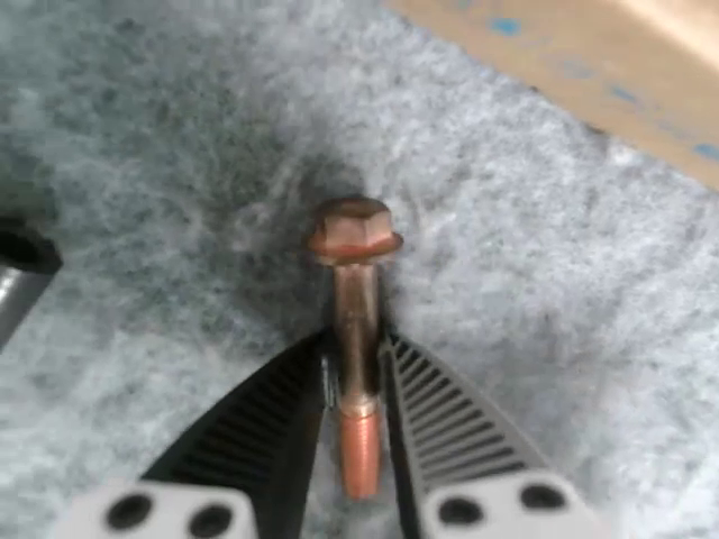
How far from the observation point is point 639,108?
0.098 metres

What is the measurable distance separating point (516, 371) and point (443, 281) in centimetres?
3.4

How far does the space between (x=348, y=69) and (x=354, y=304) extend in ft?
0.174

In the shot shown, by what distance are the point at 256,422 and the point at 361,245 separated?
4.1 centimetres

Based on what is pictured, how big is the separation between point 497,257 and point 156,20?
0.095 meters

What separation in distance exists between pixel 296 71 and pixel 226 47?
16 mm

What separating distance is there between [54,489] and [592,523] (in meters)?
0.136

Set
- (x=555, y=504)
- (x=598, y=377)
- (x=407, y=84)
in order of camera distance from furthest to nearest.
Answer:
(x=598, y=377) > (x=407, y=84) > (x=555, y=504)

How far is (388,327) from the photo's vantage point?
12.8cm

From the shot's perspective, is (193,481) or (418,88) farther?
(418,88)

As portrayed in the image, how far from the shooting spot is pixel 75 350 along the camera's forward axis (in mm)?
127

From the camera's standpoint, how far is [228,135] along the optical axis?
0.115 metres

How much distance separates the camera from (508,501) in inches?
2.92

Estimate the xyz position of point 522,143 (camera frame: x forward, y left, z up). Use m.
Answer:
(0.122, -0.039, 0.031)

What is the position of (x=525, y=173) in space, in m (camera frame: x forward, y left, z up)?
(0.124, -0.040, 0.024)

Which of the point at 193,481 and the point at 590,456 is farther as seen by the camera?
the point at 590,456

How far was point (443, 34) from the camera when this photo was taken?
4.36 inches

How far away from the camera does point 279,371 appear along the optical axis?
0.112m

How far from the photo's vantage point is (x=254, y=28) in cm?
11.0

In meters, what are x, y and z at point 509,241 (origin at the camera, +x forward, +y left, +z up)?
(0.128, -0.038, 0.007)

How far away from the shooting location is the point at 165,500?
0.073 meters

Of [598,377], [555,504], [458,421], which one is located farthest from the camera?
[598,377]

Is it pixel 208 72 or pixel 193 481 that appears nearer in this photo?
pixel 193 481
